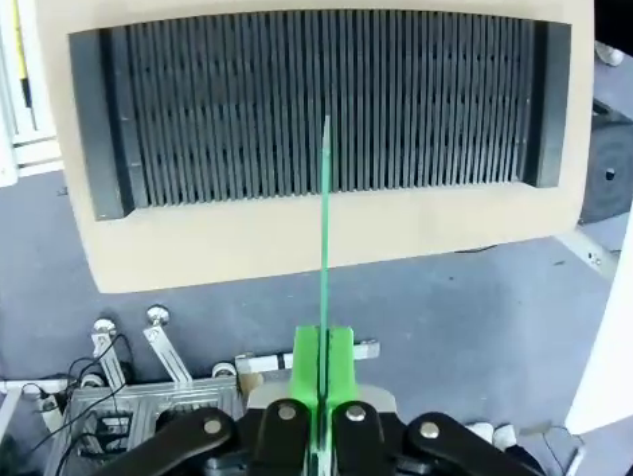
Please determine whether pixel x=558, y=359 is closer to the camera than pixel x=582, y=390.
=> no
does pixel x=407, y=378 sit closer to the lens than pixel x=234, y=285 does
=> no
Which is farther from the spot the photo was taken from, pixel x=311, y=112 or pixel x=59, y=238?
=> pixel x=59, y=238
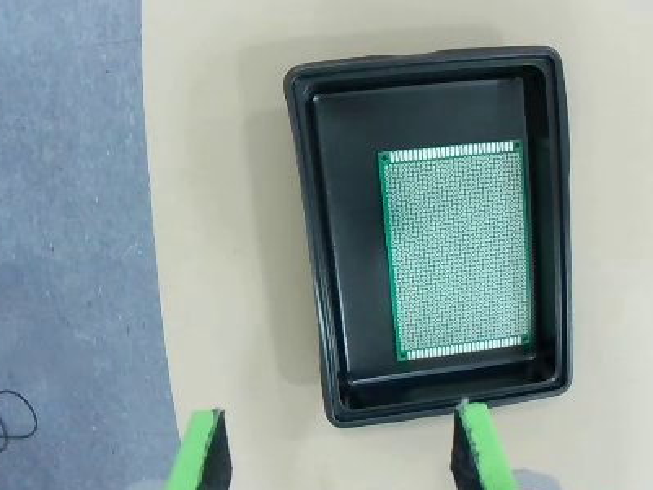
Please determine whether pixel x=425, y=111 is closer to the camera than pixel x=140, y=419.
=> yes
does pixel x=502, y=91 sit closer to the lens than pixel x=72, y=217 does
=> yes
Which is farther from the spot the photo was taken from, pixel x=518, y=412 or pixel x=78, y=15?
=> pixel x=78, y=15
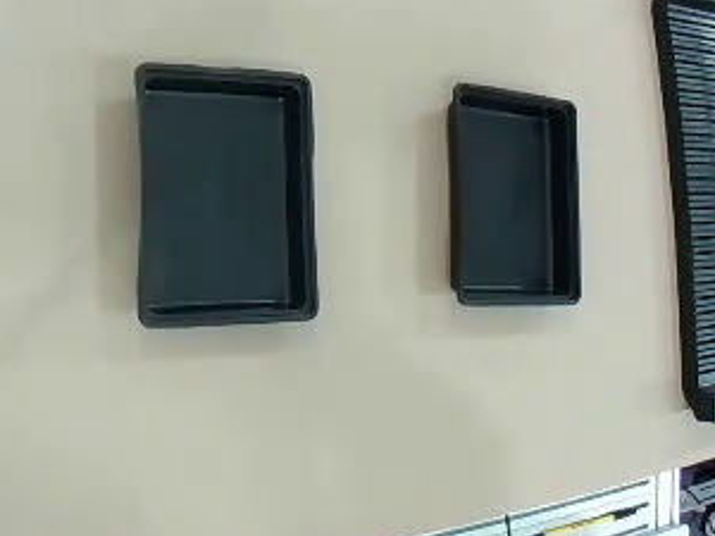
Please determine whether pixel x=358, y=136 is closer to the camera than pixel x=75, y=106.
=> no
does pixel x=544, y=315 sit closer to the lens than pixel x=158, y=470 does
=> no
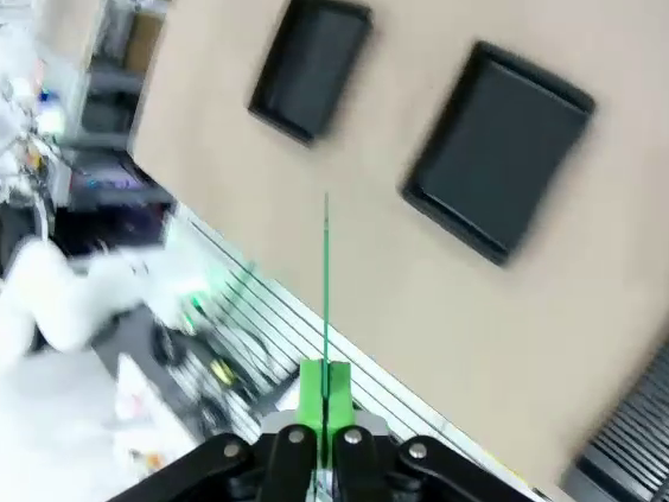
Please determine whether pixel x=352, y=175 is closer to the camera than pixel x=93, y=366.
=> yes
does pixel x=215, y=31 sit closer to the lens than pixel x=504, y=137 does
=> no
